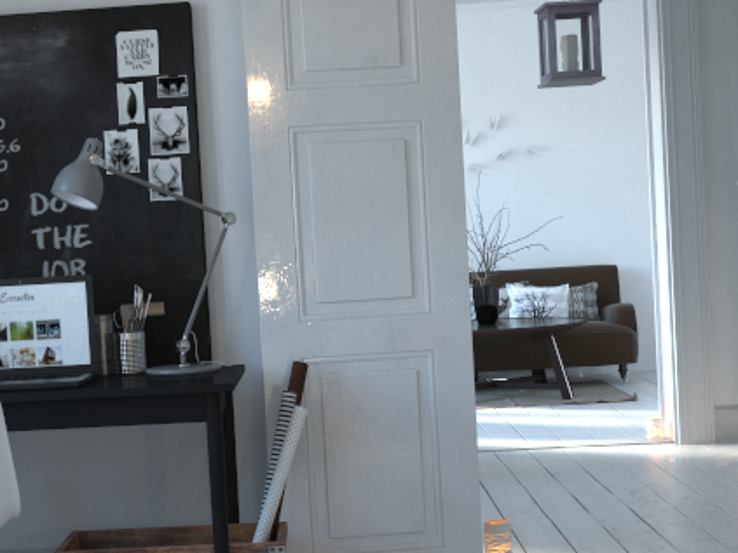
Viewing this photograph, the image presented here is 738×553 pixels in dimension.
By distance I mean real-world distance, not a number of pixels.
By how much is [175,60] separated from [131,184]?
41 centimetres

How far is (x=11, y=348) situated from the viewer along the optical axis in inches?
180

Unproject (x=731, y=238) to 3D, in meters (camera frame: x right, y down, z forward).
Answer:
(1.81, -0.19, 8.06)

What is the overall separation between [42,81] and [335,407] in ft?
4.57

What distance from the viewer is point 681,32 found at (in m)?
7.98

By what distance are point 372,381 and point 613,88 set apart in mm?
7584

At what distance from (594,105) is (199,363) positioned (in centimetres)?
777

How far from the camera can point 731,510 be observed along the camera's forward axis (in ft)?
20.2

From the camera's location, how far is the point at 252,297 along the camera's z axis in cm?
497

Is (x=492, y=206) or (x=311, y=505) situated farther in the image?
(x=492, y=206)

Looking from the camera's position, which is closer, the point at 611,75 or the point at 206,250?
the point at 206,250

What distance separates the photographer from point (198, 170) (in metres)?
4.90

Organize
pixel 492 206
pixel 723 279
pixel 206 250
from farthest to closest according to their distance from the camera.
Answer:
pixel 492 206 → pixel 723 279 → pixel 206 250

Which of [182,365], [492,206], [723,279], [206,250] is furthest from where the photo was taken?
[492,206]

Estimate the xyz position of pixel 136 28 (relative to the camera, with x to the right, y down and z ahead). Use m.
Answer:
(-0.73, -0.78, 4.88)

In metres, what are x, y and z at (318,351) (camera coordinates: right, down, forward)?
(-0.16, 0.23, 4.83)

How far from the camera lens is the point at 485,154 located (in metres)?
12.0

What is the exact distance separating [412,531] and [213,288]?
1.00m

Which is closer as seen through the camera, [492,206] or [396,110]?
[396,110]

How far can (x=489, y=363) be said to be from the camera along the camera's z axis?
1105 cm

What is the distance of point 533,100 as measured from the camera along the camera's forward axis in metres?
12.0

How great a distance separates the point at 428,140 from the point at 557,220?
7.25 m

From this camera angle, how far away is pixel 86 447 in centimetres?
496
